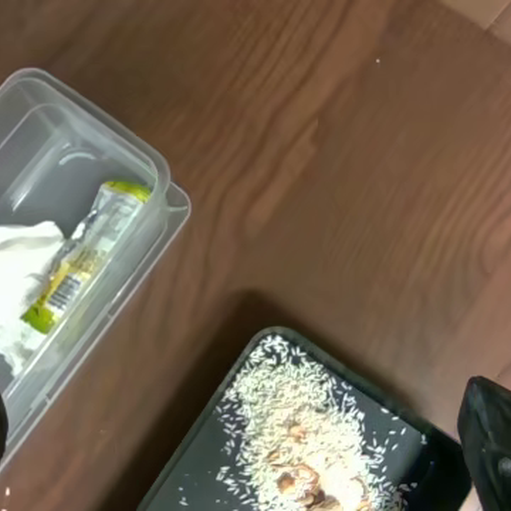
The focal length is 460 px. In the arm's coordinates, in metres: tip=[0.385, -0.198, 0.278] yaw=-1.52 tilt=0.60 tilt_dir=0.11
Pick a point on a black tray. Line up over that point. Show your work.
Black tray: pixel (423, 462)
Where the gripper would land: (238, 355)
Error right in the picture ≈ 0.147 m
Error up in the picture ≈ -0.082 m
Picture right, in the arm's axes = (cos(yaw), sin(yaw)) = (cos(-1.52), sin(-1.52)) = (0.051, -0.999)
Picture up, in the arm's axes = (-sin(yaw), cos(yaw)) = (0.999, 0.051)
Move = error right × picture right + error up × picture up = 0.147 × (0.051, -0.999) + (-0.082) × (0.999, 0.051) = (-0.074, -0.151) m
Target = tip + move = (0.385, -0.198) + (-0.074, -0.151) = (0.311, -0.349) m
Distance to move = √((-0.074)² + (-0.151)²) = 0.168 m
Already lined up (within 0.02 m)? 0.168 ≥ 0.02, so no
